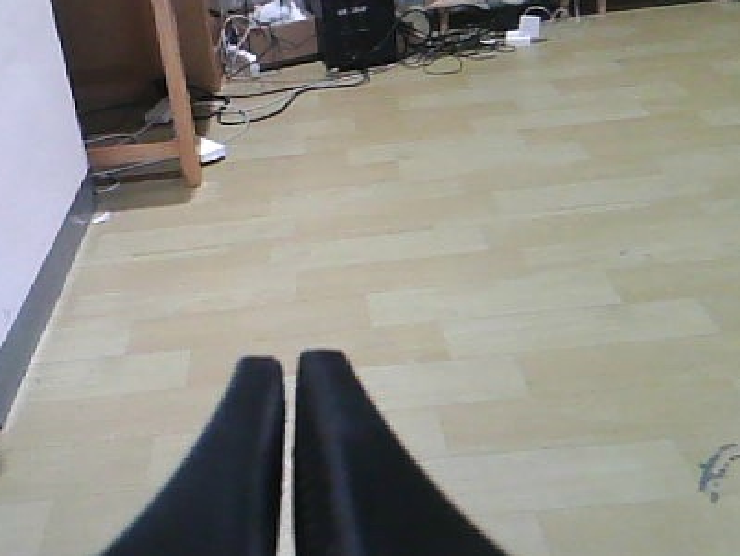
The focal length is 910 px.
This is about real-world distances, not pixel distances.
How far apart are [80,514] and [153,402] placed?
262 mm

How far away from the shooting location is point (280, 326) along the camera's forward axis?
1.776 metres

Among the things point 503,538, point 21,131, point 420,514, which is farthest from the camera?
point 21,131

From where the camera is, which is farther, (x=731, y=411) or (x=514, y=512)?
(x=731, y=411)

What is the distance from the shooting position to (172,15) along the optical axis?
2.082m

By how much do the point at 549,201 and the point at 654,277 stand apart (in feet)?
1.249

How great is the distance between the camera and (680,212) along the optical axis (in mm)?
2069

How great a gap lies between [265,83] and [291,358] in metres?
1.316

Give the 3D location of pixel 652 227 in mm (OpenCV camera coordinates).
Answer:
(599, -112, 2018)

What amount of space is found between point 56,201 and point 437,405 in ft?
3.219

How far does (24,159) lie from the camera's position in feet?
5.890

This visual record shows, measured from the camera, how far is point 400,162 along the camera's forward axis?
215.0 cm

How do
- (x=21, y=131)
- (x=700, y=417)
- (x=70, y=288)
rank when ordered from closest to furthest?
(x=700, y=417), (x=21, y=131), (x=70, y=288)

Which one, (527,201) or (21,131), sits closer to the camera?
(21,131)

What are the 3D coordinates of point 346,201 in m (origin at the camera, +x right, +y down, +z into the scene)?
(-0.050, -0.167, 2.002)

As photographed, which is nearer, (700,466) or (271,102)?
(700,466)

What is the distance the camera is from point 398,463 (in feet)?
0.296

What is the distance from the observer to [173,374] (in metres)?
1.665

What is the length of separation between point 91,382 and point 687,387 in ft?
3.357

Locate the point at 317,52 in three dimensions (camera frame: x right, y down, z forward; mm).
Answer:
(-166, -723, 2877)

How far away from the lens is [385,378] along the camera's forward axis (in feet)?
5.318

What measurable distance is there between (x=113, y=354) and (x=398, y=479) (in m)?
1.724

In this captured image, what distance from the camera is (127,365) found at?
1704 mm
